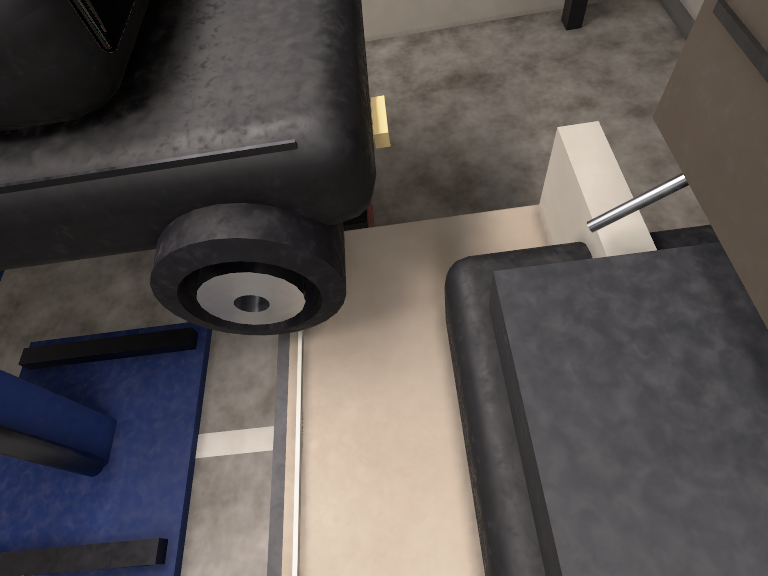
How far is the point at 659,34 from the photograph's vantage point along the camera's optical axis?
357.9cm

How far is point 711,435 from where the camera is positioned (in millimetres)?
849

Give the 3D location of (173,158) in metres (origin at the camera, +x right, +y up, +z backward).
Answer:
(-0.470, 0.289, -1.054)

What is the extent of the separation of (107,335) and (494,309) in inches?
98.51

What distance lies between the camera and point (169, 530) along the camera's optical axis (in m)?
2.175

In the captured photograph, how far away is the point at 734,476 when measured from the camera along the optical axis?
812 millimetres

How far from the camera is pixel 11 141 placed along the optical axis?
1197mm

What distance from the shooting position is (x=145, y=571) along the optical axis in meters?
2.100

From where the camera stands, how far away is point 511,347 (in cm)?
98.1

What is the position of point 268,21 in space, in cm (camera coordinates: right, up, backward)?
(-32.5, 74.9, -132.7)

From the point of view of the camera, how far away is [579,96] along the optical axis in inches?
131.95

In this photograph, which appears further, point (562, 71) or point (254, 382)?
point (562, 71)

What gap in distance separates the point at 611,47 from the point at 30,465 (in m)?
4.613

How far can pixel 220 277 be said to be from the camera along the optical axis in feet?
4.054

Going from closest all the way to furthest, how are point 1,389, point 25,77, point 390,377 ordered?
point 25,77 < point 390,377 < point 1,389

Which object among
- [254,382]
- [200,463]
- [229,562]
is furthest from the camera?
[254,382]

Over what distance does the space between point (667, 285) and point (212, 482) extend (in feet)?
7.141

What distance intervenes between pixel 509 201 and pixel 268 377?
179.2 cm

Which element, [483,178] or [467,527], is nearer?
[467,527]

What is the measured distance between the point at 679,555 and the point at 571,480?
0.187 metres

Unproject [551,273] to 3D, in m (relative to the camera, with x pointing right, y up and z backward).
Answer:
(0.375, 0.032, -1.057)

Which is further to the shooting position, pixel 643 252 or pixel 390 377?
pixel 390 377

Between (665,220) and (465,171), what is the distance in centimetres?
122.3
